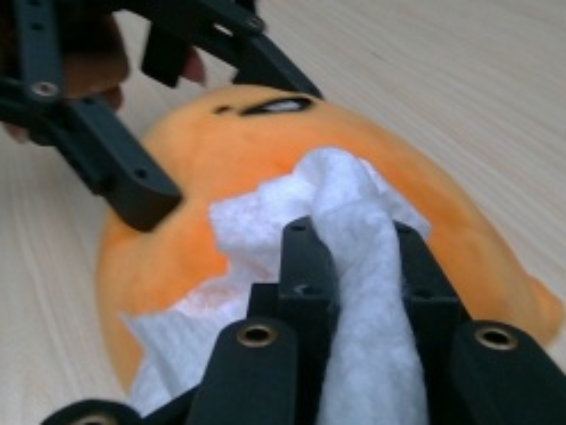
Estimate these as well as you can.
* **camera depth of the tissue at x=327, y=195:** 10 cm.
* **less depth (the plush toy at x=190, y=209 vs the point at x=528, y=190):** The plush toy at x=190, y=209.
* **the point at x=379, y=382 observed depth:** 7 cm.
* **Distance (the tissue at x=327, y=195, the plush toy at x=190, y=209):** 4 cm.
